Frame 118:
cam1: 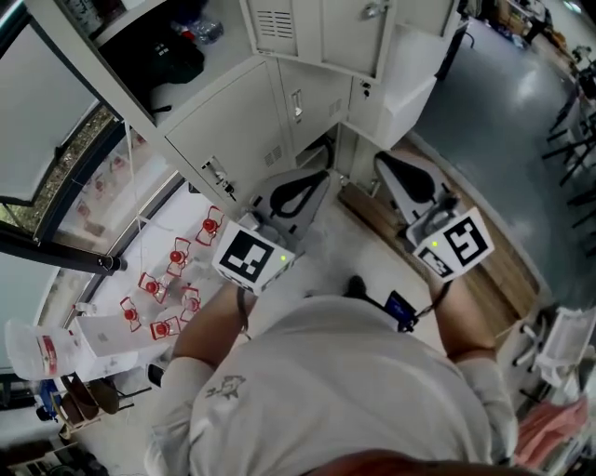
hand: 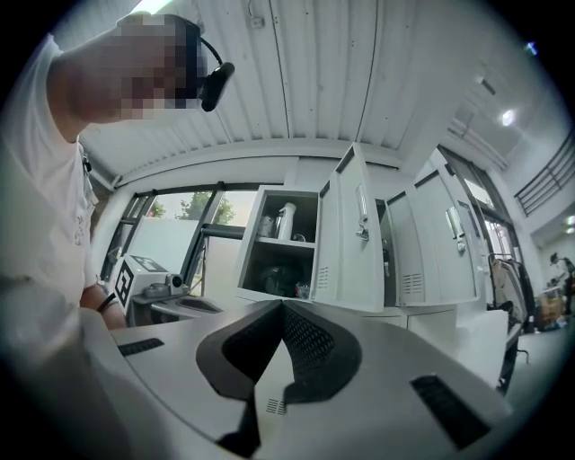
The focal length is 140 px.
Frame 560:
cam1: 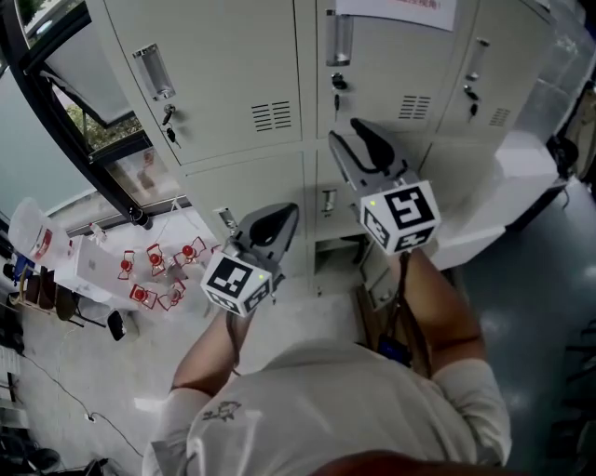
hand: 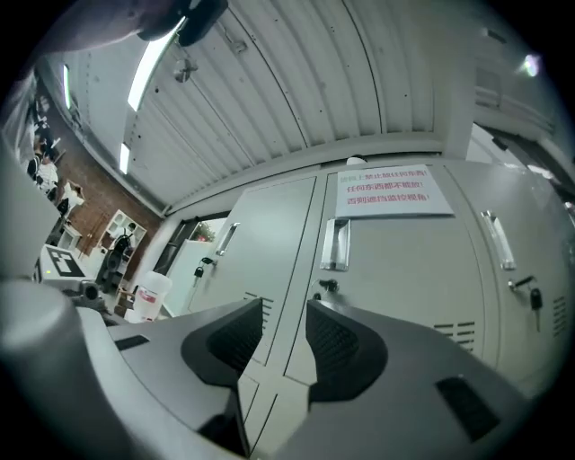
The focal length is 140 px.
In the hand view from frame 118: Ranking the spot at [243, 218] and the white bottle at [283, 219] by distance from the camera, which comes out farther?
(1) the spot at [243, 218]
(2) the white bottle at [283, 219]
1

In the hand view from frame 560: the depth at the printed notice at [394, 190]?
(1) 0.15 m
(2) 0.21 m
2

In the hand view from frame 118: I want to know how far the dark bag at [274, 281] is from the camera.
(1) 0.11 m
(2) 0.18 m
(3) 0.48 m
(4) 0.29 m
3

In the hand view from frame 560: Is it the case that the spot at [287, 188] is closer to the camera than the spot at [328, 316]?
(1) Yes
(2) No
2

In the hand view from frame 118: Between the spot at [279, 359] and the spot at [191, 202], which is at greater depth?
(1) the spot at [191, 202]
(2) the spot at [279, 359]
1

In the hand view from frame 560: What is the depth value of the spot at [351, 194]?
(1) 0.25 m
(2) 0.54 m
1

